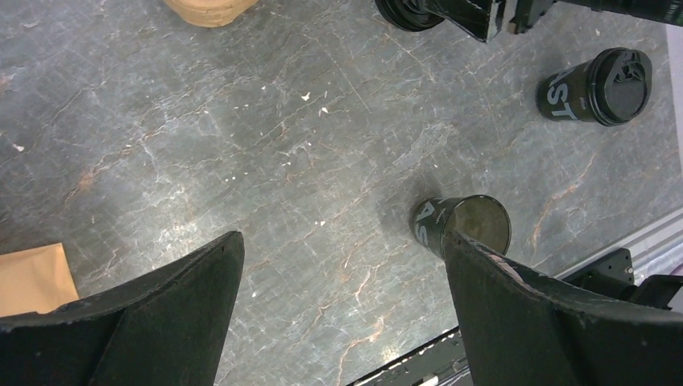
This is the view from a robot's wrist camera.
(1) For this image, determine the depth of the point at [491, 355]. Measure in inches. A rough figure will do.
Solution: 4
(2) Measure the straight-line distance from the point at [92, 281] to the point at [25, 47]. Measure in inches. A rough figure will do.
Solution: 9
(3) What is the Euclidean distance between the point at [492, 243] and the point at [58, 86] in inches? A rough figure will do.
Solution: 17
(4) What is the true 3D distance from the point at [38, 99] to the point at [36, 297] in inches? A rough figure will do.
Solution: 7
